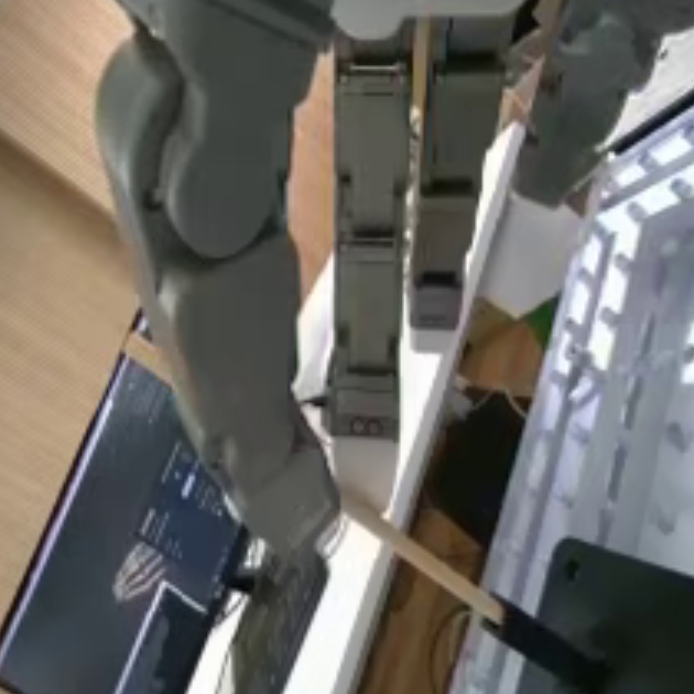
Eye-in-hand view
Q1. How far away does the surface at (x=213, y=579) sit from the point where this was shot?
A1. Its depth is about 82.0 centimeters.

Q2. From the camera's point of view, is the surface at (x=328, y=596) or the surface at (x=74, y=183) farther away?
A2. I'd go with the surface at (x=74, y=183).

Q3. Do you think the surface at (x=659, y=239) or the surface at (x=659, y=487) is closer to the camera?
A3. The surface at (x=659, y=487), by the look of it.

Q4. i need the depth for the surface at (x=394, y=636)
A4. Around 176.7 centimeters.

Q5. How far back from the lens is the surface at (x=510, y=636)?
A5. Looks like 15.3 centimeters.

